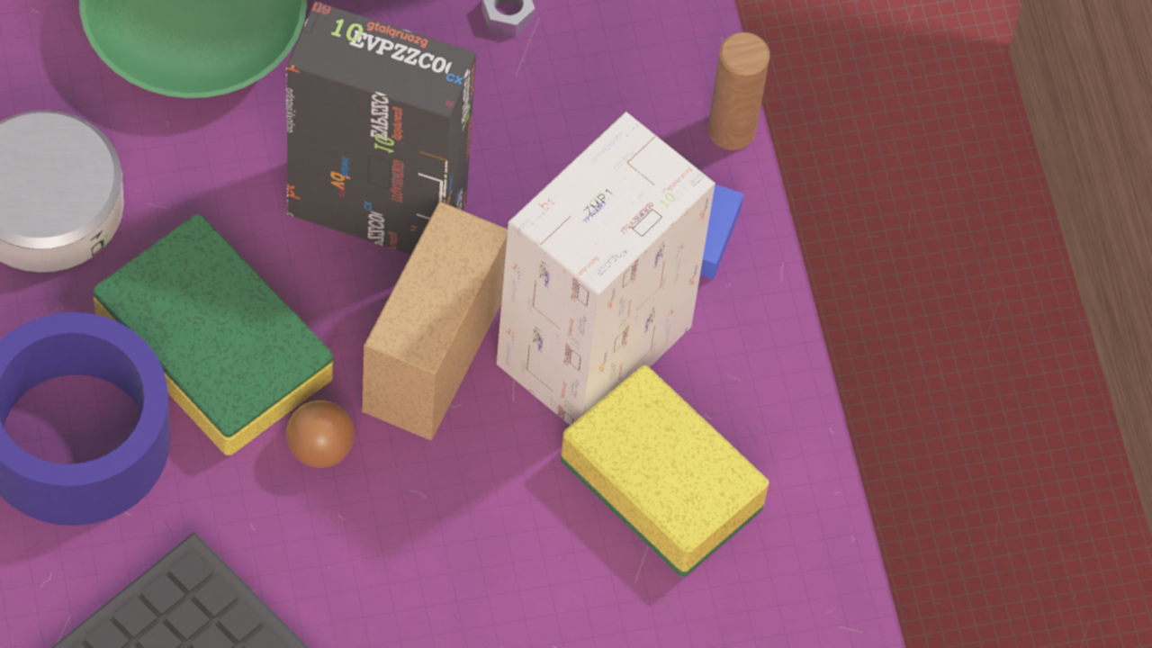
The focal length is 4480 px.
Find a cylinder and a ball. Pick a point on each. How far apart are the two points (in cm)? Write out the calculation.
Cylinder: at (738, 91), depth ≈ 240.0 cm
Ball: at (319, 434), depth ≈ 232.5 cm
Offset in the image plane ≈ 28.6 cm
Depth offset = 240.0 - 232.5 = 7.5 cm
Total distance = sqrt(offset in the image plane^2 + depth offset^2) = sqrt(28.6^2 + 7.5^2) = 29.6 cm
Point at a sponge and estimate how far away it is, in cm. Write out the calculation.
Pixel: (216, 333)
Edge pixels: (140, 253), (286, 412)
Size in pixels = sqrt((286 - 140)^2 + (412 - 253)^2) = 216 px
Actual size ≈ 11.7 cm
Distance = focal length * actual size / size in pixels = 4480 * 11.7 / 216 = 242.7 cm
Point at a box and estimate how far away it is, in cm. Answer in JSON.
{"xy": [603, 269], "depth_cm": 223.7}
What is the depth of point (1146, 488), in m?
3.058
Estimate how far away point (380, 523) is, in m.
2.340
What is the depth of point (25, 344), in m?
2.324
